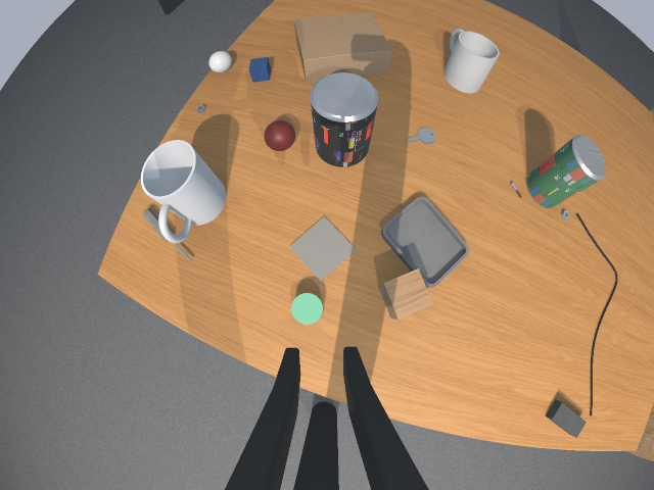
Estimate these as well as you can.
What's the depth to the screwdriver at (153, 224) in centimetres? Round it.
36 cm
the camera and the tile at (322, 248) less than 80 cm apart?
yep
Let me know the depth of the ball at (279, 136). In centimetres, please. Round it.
35 cm
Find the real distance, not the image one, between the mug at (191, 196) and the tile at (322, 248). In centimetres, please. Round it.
17 cm
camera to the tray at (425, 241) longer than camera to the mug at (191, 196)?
yep
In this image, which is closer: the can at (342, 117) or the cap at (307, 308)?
the can
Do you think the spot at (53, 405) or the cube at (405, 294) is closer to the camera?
the cube at (405, 294)
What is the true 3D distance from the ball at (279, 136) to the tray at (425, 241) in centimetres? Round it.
23 cm
